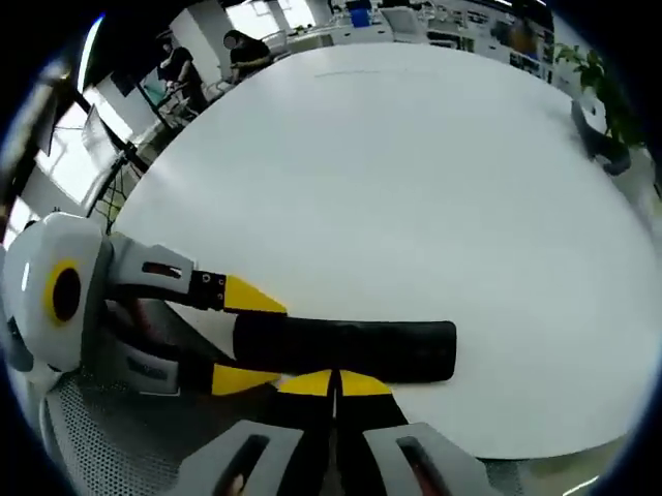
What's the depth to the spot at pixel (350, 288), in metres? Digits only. 0.154
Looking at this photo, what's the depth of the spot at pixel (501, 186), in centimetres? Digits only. 15.6
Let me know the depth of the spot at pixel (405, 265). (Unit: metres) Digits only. 0.151
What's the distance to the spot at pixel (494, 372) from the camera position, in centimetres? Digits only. 10.4
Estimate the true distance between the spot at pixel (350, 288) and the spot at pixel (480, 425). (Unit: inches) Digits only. 5.5
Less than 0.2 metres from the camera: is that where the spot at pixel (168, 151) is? Nope
